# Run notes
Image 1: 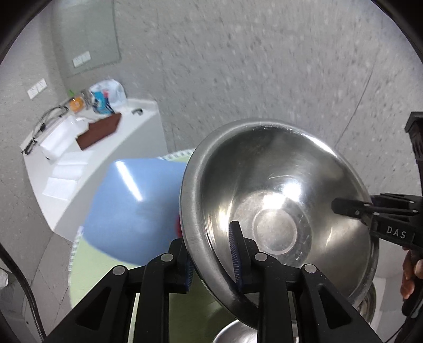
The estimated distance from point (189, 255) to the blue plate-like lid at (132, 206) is 29 centimeters.
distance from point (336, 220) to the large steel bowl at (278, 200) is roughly 9 centimeters
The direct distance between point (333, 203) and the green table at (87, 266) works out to 45 centimeters.
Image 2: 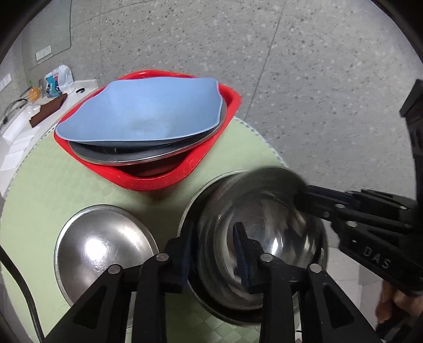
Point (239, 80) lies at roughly 37 centimeters from the camera.
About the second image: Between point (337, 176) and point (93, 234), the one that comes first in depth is point (93, 234).
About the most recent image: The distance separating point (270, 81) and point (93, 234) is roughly 48 centimeters.
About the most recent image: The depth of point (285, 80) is 32 centimeters.
